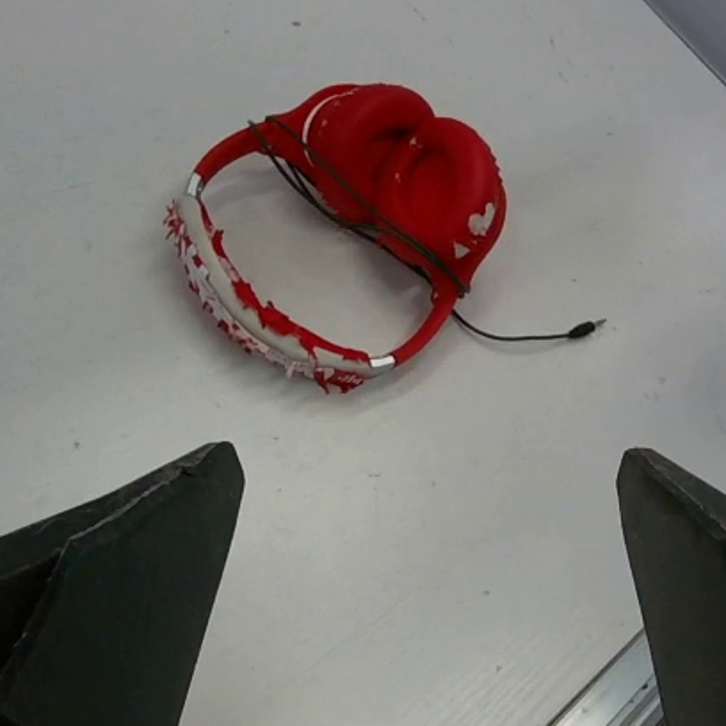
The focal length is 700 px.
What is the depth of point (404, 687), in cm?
33.7
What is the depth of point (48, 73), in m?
0.423
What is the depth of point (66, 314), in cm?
36.1
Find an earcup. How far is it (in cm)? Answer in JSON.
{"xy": [354, 129], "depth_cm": 39.4}
